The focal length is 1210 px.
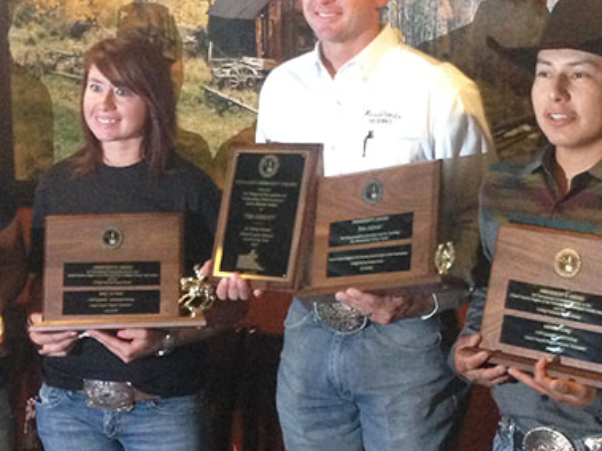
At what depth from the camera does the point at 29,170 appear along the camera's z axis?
4146mm

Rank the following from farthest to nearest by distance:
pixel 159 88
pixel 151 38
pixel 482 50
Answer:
pixel 151 38, pixel 482 50, pixel 159 88

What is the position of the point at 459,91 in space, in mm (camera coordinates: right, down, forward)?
(339, -286, 2638)

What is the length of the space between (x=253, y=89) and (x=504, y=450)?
5.64 ft

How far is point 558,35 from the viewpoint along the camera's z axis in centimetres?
226

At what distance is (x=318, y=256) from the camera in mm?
2537

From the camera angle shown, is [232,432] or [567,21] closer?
[567,21]

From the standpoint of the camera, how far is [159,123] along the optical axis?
271 cm

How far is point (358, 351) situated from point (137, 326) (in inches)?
19.1

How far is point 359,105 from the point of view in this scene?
269cm

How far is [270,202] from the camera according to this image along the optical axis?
2.60 meters

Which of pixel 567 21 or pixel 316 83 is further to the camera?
pixel 316 83

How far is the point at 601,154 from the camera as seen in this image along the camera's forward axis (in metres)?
2.27

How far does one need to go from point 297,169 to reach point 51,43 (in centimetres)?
172

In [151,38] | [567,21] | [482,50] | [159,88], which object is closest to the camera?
[567,21]

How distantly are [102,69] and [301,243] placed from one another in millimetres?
590

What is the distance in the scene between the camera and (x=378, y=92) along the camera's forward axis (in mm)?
2671

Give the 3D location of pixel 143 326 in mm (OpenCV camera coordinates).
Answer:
(-344, 221, 2632)

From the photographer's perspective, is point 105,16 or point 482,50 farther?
point 105,16

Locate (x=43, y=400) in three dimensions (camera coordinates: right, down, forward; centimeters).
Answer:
(-59, 40, 274)

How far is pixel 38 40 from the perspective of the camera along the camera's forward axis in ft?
13.3

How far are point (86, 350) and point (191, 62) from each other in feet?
4.44

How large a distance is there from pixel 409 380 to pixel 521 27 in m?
1.09
